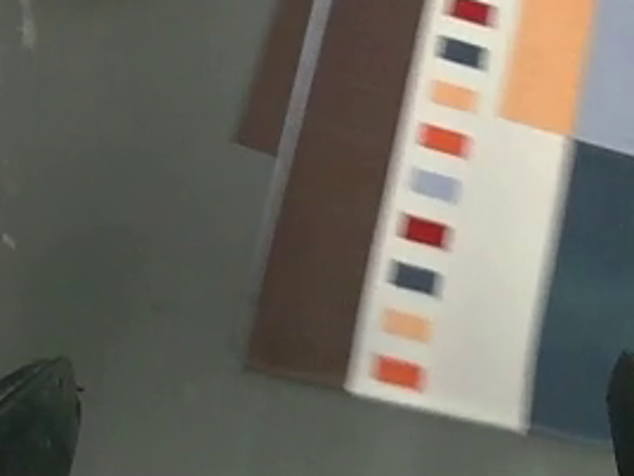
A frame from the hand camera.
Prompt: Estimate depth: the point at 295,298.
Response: Approximately 26.0 cm.

